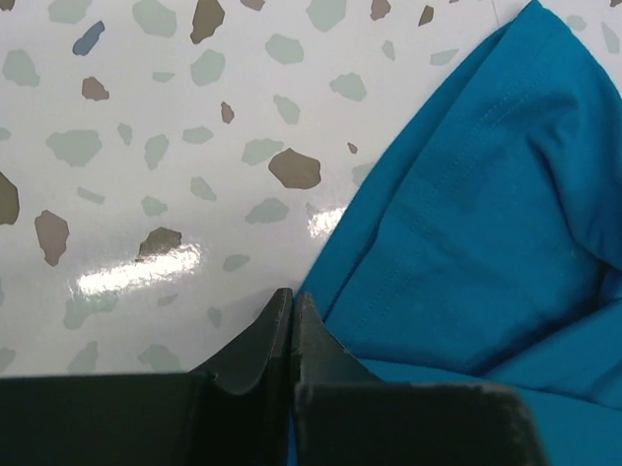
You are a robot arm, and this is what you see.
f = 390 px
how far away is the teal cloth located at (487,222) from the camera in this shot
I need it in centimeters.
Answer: roughly 15.8 cm
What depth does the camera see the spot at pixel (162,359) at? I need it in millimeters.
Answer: roughly 149 mm
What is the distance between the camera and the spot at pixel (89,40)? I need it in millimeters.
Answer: roughly 149 mm
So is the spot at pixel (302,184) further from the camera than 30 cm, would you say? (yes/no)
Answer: no
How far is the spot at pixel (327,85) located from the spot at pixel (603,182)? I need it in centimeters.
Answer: roughly 12.1 cm
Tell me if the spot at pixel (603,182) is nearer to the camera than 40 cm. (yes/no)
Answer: yes
